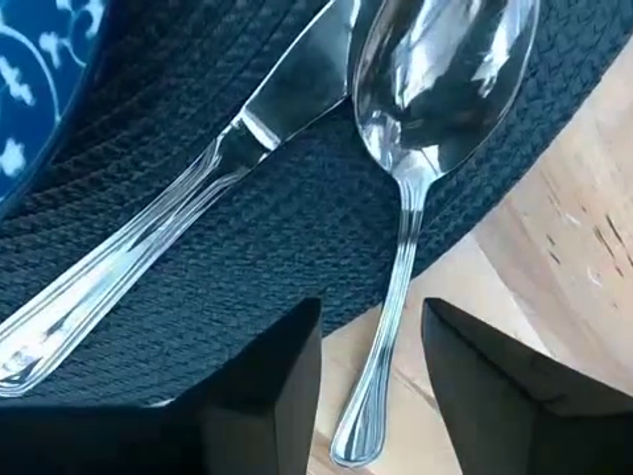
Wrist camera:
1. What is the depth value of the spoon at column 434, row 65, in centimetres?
approximately 9.5cm
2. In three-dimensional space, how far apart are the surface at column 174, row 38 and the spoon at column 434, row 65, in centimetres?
approximately 5.8cm
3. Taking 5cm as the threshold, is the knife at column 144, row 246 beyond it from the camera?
yep
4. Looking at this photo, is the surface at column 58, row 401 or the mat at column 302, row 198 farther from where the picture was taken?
the surface at column 58, row 401
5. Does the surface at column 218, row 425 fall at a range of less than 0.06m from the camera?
yep
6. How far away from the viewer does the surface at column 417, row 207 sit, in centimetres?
approximately 11.4cm
